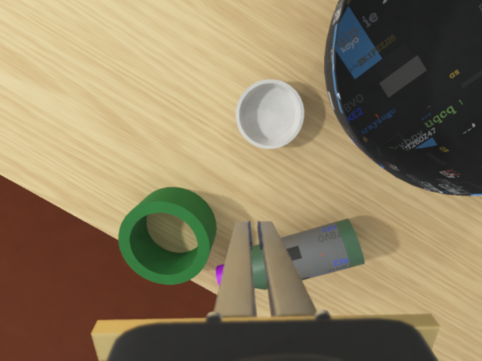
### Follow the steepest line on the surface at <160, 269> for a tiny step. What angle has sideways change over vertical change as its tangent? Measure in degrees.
1

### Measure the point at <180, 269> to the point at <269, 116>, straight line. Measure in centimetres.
20

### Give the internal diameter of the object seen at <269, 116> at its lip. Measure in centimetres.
6

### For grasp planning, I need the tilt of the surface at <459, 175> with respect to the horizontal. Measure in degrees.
84

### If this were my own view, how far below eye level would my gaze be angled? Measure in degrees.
72

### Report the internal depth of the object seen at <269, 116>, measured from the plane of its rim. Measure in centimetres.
2

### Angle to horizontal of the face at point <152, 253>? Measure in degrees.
90

